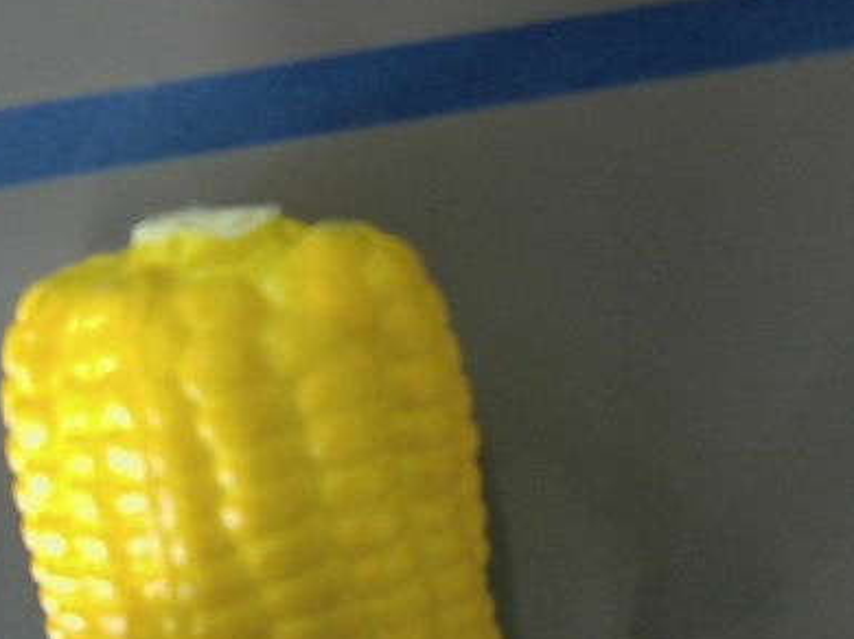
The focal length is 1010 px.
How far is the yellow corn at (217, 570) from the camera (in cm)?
11.1
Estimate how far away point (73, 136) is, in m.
0.131
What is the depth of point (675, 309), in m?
0.139
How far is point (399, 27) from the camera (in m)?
0.131
